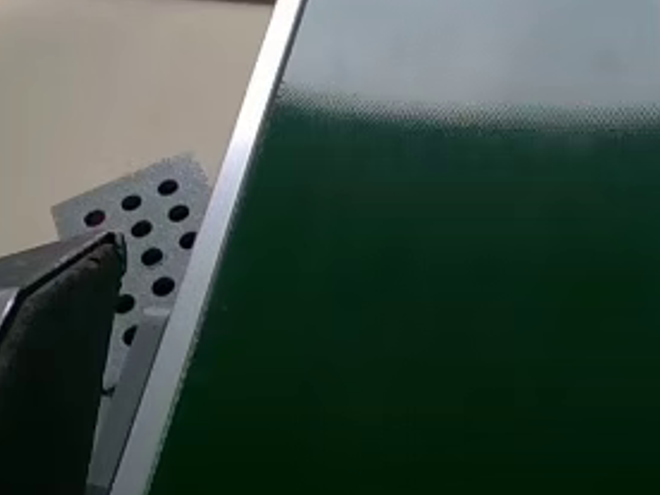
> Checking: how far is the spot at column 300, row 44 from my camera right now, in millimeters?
187mm
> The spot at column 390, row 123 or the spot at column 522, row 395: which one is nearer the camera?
The spot at column 522, row 395
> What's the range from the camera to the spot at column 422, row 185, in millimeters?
159mm
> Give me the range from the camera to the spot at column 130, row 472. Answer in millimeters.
135mm
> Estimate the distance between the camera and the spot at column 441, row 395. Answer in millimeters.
134mm
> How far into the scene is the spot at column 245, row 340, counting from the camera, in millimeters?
145mm
